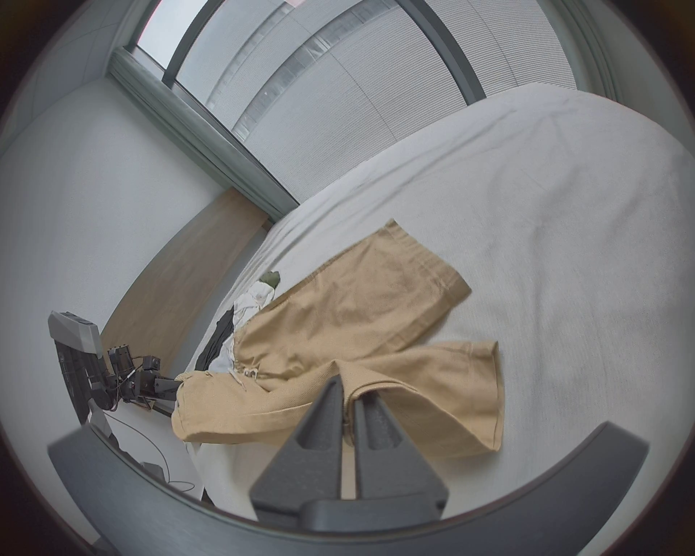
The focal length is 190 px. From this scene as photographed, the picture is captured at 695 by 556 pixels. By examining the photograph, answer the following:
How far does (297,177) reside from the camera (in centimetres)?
125.2

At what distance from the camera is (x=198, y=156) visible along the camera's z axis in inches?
39.62

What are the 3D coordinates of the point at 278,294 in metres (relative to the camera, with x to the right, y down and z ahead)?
(-0.199, 0.043, 0.524)

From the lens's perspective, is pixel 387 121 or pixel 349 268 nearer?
pixel 349 268

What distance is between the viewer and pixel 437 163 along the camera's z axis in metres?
0.395

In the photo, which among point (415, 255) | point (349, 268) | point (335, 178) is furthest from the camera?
point (335, 178)

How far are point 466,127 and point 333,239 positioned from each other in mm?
572

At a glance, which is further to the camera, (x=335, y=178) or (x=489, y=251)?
(x=335, y=178)

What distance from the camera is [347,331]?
25.0 centimetres

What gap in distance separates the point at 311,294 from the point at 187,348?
942mm

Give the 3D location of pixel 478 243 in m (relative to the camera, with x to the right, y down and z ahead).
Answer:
(0.165, -0.045, 0.203)

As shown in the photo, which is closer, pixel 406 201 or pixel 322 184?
pixel 406 201

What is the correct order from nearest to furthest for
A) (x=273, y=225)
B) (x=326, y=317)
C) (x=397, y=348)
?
(x=397, y=348)
(x=326, y=317)
(x=273, y=225)

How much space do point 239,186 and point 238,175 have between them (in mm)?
87

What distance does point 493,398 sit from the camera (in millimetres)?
102

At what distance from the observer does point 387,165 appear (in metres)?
0.625

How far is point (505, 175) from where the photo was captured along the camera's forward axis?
0.754 feet

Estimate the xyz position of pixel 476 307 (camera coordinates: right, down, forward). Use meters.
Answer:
(0.128, 0.028, 0.162)

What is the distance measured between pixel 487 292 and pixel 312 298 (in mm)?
274

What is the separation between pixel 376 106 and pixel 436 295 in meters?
1.181

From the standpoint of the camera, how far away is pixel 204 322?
88.4cm

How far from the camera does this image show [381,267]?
0.295 m

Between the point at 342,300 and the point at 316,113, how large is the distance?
121.8 cm
